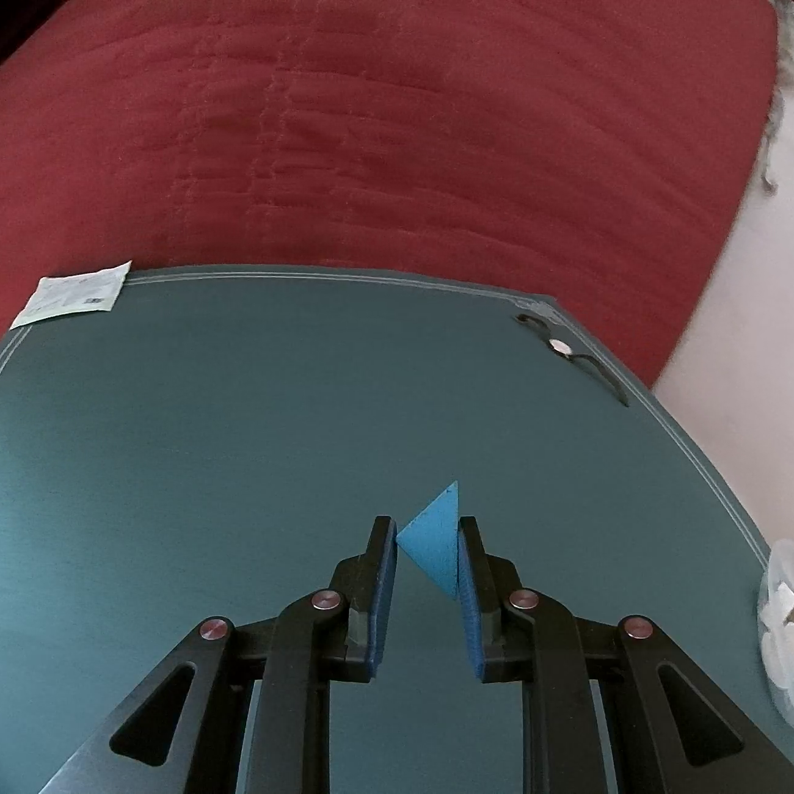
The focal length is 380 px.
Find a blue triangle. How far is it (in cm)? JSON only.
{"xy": [428, 539], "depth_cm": 10.7}
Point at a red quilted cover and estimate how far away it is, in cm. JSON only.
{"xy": [571, 150], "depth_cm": 40.7}
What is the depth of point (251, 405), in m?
0.232
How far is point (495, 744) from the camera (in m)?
0.122
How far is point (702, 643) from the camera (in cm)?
18.0
